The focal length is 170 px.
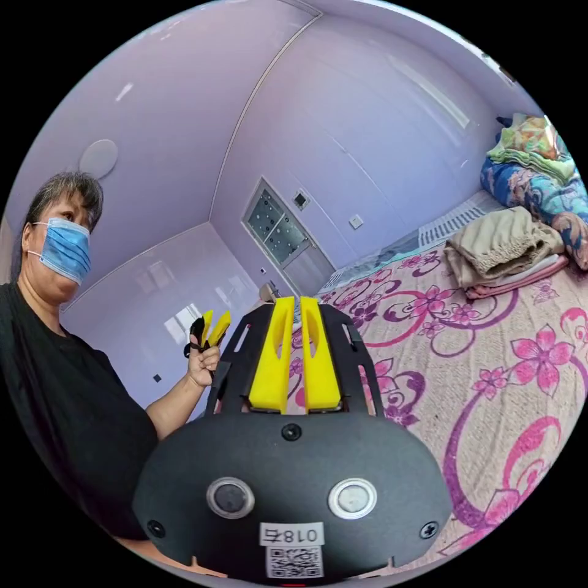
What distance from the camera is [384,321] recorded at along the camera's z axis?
0.459 meters

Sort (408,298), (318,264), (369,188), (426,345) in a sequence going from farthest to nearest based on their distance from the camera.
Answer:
(318,264) → (369,188) → (408,298) → (426,345)

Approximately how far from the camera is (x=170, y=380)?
188.2 centimetres

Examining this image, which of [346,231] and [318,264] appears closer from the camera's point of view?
[346,231]

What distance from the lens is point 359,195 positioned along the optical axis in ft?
3.844

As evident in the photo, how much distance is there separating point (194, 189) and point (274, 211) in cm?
132.9

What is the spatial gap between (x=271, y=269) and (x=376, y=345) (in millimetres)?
2186

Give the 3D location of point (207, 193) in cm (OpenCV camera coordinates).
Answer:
(-136.6, -164.1, 218.9)

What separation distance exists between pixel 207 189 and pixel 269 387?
296.2 centimetres

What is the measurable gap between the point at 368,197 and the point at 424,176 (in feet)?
1.529

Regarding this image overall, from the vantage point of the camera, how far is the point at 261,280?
2.785 meters

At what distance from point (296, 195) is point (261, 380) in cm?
180.9

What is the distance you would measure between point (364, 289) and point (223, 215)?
2.616 meters

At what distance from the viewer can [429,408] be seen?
0.178 metres

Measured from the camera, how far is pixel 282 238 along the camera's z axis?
2.010m

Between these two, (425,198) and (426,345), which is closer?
(426,345)

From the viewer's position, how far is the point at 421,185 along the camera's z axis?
2.746ft

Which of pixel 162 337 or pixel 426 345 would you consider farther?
pixel 162 337

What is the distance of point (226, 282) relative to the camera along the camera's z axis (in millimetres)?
2748

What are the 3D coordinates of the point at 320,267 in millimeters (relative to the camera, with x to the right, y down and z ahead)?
(267, -362, 1898)

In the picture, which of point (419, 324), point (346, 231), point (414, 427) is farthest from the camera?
point (346, 231)

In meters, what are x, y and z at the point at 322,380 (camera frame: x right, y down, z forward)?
(0.011, 0.033, 0.066)

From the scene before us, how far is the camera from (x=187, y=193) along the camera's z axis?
190.4cm
